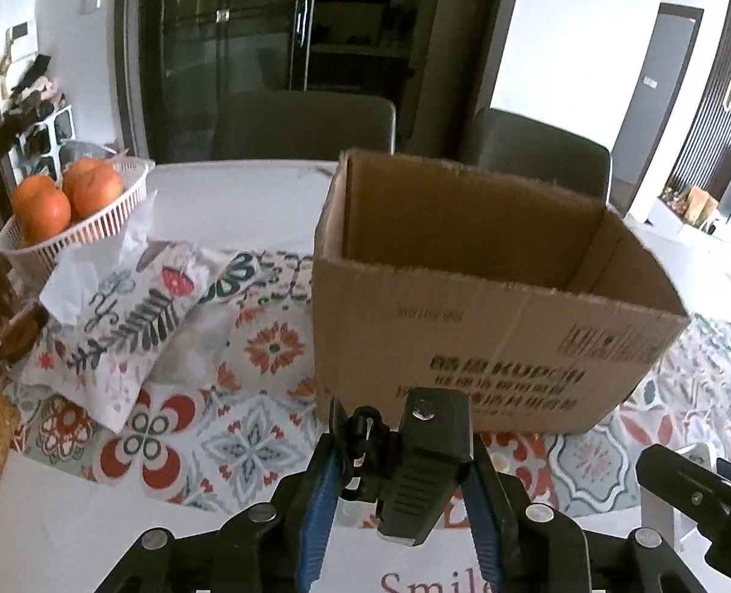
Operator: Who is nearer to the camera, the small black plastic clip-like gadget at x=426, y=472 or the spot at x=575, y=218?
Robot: small black plastic clip-like gadget at x=426, y=472
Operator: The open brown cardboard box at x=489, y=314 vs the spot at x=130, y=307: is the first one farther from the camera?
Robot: No
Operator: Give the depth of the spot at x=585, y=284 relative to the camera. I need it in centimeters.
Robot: 30.7
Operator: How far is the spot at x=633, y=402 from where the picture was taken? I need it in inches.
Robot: 11.8
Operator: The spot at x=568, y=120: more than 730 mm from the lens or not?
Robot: Yes
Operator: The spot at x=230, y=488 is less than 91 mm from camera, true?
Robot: No
